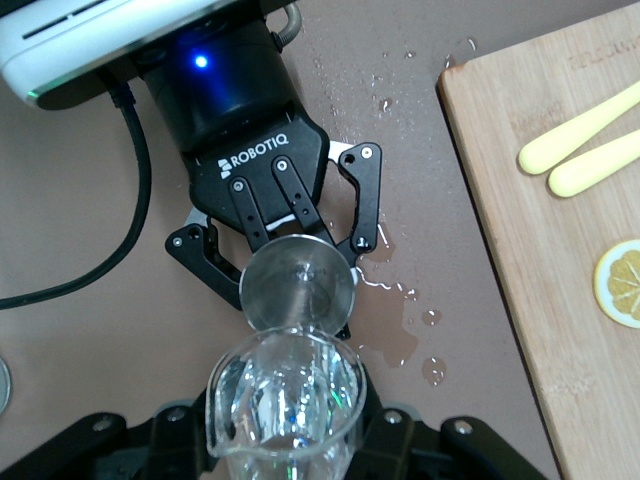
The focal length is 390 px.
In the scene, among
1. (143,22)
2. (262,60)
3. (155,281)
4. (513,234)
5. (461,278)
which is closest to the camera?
(143,22)

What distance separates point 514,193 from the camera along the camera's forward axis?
10.39 inches

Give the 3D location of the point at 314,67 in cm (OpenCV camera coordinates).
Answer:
(-0.6, -13.4, 29.7)

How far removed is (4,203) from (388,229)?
32.3 centimetres

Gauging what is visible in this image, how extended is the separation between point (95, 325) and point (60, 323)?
0.032 metres

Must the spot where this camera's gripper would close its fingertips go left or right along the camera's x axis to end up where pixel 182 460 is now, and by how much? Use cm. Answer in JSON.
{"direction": "left", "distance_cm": 2.1}

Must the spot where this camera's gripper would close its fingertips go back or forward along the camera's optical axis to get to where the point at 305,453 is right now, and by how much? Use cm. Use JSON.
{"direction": "back", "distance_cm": 4.7}

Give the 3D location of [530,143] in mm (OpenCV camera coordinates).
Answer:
(139, -66, 257)

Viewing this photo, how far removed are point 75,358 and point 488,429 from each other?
0.332m

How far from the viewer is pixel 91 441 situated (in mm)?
98

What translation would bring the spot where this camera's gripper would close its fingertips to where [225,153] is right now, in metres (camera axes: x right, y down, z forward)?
(-0.036, -0.102, 0.022)

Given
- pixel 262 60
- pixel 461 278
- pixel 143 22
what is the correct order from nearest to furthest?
1. pixel 143 22
2. pixel 262 60
3. pixel 461 278

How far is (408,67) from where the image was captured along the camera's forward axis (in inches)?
11.37

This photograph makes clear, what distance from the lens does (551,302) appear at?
26.2cm

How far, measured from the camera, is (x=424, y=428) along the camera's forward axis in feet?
0.385

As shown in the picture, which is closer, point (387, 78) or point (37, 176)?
point (387, 78)

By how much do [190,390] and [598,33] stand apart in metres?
0.393

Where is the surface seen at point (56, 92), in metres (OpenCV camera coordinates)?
(-0.085, -0.047, 0.122)

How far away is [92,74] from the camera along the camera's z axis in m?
0.121

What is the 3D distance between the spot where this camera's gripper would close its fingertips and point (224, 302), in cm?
15.6

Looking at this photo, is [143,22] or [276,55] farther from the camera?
[276,55]

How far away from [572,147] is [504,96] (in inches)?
2.20

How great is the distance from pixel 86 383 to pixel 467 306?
0.312 m

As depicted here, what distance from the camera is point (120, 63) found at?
124 millimetres

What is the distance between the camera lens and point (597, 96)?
0.257 meters

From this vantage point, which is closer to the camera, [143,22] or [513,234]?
[143,22]

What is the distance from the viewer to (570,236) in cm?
26.0
